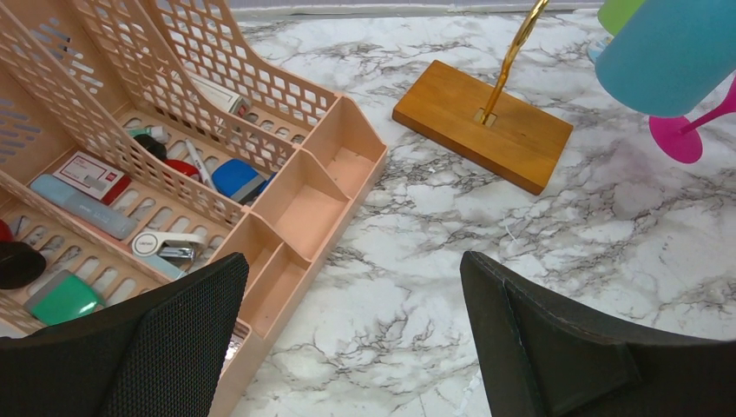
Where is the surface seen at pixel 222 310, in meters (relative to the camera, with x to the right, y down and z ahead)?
(-0.049, 0.032, 0.123)

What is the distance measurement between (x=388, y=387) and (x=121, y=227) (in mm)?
315

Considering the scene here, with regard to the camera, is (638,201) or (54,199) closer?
(54,199)

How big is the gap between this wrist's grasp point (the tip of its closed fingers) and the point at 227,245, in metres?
0.200

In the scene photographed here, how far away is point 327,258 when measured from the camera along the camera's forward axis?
0.402 m

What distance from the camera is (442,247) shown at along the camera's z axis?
419 millimetres

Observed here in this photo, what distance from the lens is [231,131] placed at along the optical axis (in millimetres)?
403

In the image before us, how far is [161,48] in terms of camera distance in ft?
1.130

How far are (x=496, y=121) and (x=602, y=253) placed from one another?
204 mm

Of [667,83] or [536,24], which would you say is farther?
[536,24]

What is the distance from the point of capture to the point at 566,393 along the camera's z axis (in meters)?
0.072

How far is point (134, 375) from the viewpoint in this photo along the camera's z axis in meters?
0.077

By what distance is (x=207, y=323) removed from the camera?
0.111 metres

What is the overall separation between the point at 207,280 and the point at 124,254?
246 millimetres

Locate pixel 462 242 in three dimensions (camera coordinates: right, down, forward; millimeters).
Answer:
(102, 34, 423)

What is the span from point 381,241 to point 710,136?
511 millimetres

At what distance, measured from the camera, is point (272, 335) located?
1.113 ft

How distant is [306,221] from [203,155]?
0.162 metres

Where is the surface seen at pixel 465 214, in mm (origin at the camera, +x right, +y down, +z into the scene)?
(111, 1, 442)

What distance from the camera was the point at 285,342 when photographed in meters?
0.358

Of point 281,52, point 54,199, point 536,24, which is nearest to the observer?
point 54,199

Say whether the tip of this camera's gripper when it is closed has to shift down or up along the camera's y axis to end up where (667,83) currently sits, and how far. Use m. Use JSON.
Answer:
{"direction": "up", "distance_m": 0.112}

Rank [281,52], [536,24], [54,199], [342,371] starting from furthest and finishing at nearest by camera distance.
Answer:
[536,24] > [281,52] > [54,199] > [342,371]

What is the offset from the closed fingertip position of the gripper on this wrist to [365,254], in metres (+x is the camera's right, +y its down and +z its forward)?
(0.001, 0.026, 0.259)

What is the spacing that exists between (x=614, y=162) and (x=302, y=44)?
0.472 metres

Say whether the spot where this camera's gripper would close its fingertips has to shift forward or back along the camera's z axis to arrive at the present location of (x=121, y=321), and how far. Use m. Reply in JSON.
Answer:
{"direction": "back", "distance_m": 0.071}
